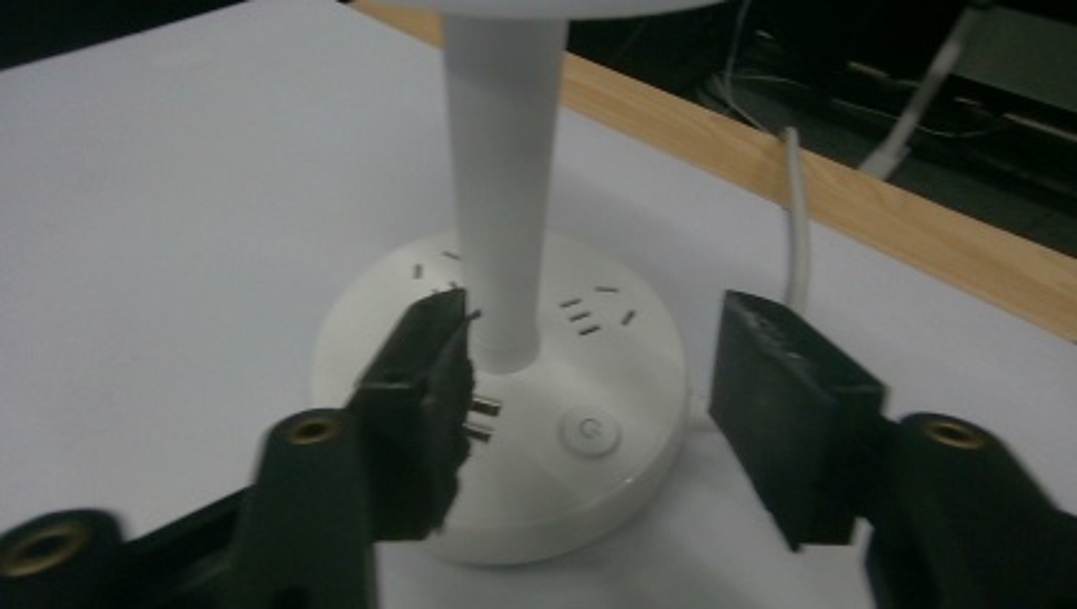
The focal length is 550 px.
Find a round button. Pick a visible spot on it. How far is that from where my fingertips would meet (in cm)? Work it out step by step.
Where the fingertips would meet: pixel (581, 336), depth ≈ 11.2 cm
Round button: pixel (588, 425), depth ≈ 15.2 cm
Forward = object depth - fingertip depth = 15.2 - 11.2 = 4.0 cm
Right of the fingertips ≈ 0.5 cm
Down from the fingertips ≈ 2.7 cm
Total distance = √(forward² + right² + down²) = √(4.0² + 0.5² + 2.7²) = 4.9 cm
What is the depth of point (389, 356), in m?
0.078
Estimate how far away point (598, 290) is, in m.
0.187
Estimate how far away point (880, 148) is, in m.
1.424
